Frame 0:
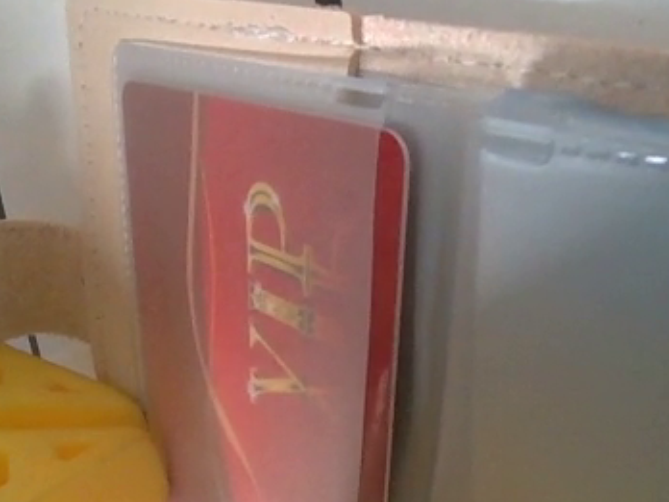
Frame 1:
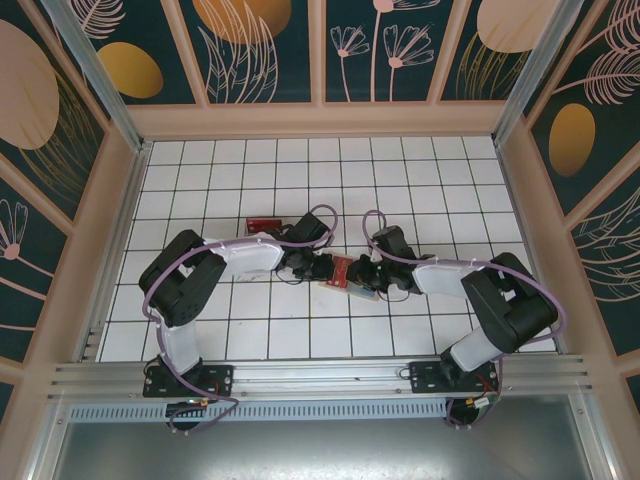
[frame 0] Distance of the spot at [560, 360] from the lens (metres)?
Approximately 0.070 meters

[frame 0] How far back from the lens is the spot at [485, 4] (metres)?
Approximately 0.076 meters

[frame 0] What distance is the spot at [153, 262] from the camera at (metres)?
Approximately 0.114 meters

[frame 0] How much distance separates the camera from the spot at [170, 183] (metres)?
Approximately 0.107 meters

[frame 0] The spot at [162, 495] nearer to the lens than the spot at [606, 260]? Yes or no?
No

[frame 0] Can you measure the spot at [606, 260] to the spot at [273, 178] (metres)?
Approximately 0.041 meters

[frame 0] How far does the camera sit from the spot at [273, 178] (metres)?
Approximately 0.091 meters

